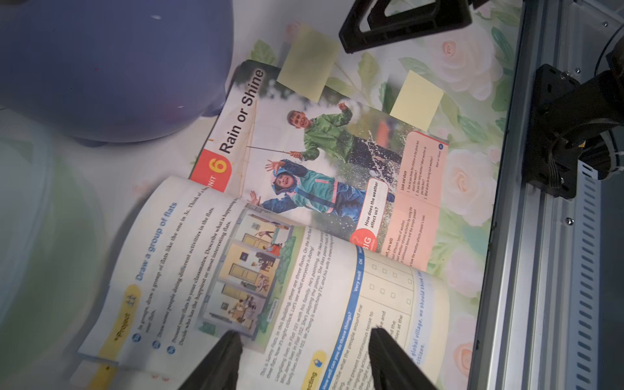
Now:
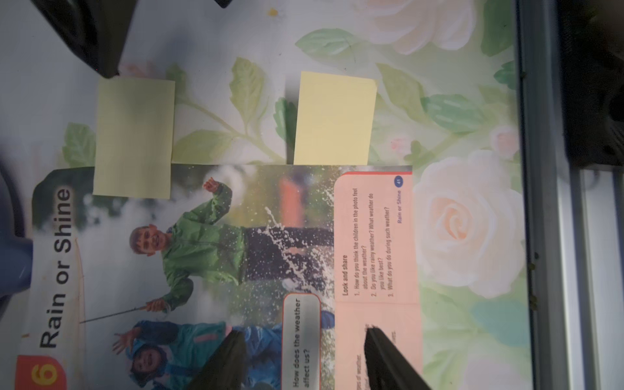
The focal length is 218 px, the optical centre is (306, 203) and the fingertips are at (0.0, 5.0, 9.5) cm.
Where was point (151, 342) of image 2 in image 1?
[289, 172]
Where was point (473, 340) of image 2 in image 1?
[459, 243]
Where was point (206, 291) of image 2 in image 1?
[325, 159]
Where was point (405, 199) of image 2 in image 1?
[442, 156]
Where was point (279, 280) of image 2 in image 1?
[368, 169]
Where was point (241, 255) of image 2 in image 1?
[349, 149]
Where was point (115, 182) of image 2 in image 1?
[291, 80]
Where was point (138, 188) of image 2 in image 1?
[302, 89]
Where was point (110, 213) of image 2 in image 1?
[281, 95]
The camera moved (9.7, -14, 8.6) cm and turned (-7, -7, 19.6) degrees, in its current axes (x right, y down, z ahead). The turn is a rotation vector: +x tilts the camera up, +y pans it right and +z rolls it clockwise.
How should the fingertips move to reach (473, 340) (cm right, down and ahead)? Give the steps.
Same point in image 1: (459, 243)
Lens distortion: small
With the camera's turn undone = (459, 243) rotated by (7, 7, -19.6) degrees = (503, 155)
Shift in y = 155 - 340 = -185 px
Pixels from centre = 155 - 203 = -48 px
Depth = (focal length * move down - pixels from centre * move ahead) / shift = (218 * (-14) - (-48) * 8.6) / (-185) = (-3052 - (-412.8)) / (-185) = -2639.2 / (-185) = 14.3 cm
Right of the camera ≈ 11.0 cm
Down from the camera ≈ 8.4 cm
From the fingertips = (right, down, depth) - fingertips = (11.0, 8.4, 14.3) - (0.0, 5.0, 9.5) = (11.0, 3.4, 4.8) cm
If I closed now, would that point be between the fingertips? no
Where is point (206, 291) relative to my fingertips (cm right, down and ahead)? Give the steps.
Same point in image 1: (325, 159)
Lens distortion: small
With the camera's turn undone = (325, 159) rotated by (7, 7, -19.6) degrees = (331, 121)
Shift in y = 121 - 291 = -170 px
Pixels from centre = 121 - 203 = -82 px
Depth = (focal length * move down - pixels from centre * move ahead) / shift = (218 * (-14) - (-82) * 8.6) / (-170) = (-3052 - (-705.2)) / (-170) = -2346.8 / (-170) = 13.8 cm
Right of the camera ≈ -6.3 cm
Down from the camera ≈ 5.2 cm
From the fingertips = (right, down, depth) - fingertips = (-6.3, 5.2, 13.8) - (0.0, 5.0, 9.5) = (-6.3, 0.2, 4.3) cm
If I closed now, would that point be between the fingertips? no
